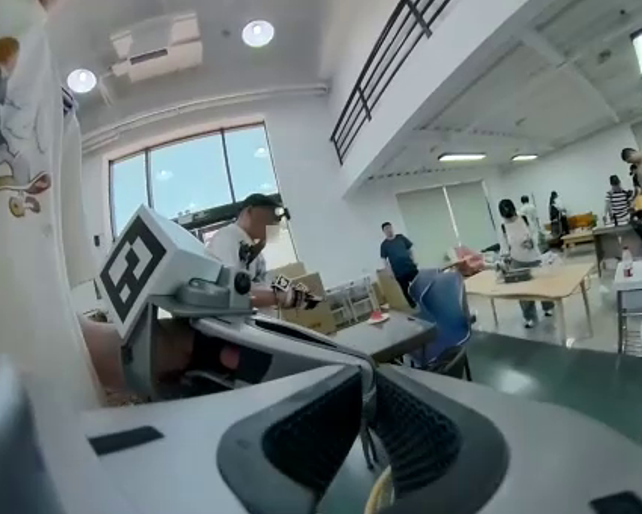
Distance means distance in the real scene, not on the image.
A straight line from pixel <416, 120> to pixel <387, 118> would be forty-two centimetres long.
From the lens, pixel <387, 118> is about two hundred forty-eight centimetres away.
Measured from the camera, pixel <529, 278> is one hundred fifty-two centimetres away.
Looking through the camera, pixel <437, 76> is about one hundred fifty-nine centimetres away.
